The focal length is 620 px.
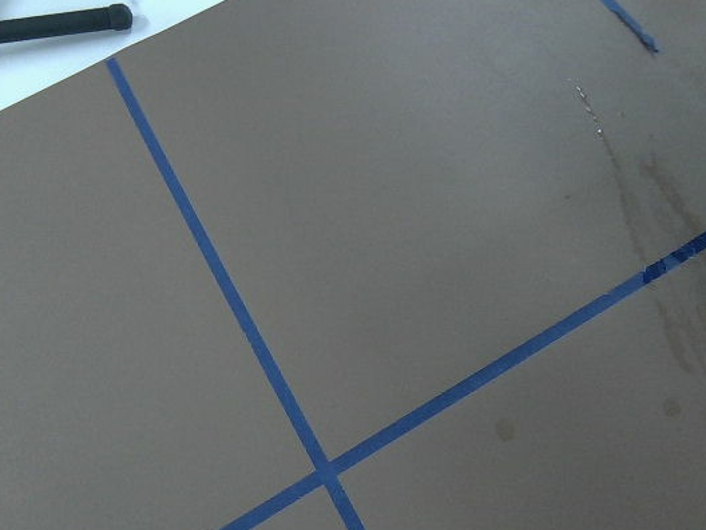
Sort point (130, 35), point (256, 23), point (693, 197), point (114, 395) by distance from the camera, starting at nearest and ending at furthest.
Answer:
point (114, 395)
point (693, 197)
point (256, 23)
point (130, 35)

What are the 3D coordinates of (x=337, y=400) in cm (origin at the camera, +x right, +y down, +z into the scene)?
(-1.1, 9.5, 43.8)

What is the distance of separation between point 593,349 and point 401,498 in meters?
0.168

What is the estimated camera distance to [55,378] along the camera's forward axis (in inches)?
17.67

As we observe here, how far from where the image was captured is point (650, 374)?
1.436ft

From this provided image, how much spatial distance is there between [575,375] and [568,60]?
0.867 ft

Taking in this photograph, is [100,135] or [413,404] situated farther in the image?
[100,135]

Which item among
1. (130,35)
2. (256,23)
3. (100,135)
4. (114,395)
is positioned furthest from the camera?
(130,35)

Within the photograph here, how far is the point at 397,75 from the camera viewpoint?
528 millimetres

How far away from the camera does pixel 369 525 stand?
41.0cm

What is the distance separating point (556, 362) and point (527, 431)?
53 millimetres

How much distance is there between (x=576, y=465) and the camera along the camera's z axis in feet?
1.376

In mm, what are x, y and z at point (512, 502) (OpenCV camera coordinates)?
(104, 154, 412)

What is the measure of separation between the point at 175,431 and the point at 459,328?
0.700 ft

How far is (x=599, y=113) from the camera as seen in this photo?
509 millimetres

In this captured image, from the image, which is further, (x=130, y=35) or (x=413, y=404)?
(x=130, y=35)

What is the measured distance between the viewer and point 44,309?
0.467m

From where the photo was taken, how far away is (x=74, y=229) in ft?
1.605

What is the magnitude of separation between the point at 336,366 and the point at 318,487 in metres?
0.082

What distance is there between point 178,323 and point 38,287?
4.65 inches

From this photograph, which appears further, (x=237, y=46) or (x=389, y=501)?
(x=237, y=46)

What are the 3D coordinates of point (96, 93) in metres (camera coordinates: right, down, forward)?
(-0.224, -0.150, 0.533)

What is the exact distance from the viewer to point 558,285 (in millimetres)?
461
